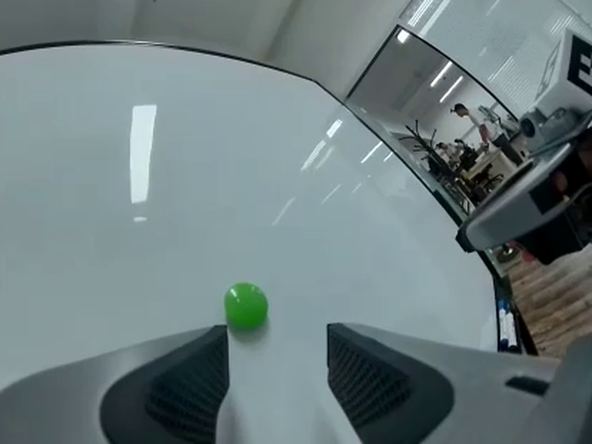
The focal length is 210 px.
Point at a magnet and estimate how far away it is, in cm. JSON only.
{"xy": [246, 307], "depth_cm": 13.2}
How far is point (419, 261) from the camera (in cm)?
28.7
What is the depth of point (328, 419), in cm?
11.6
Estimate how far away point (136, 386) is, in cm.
4.3
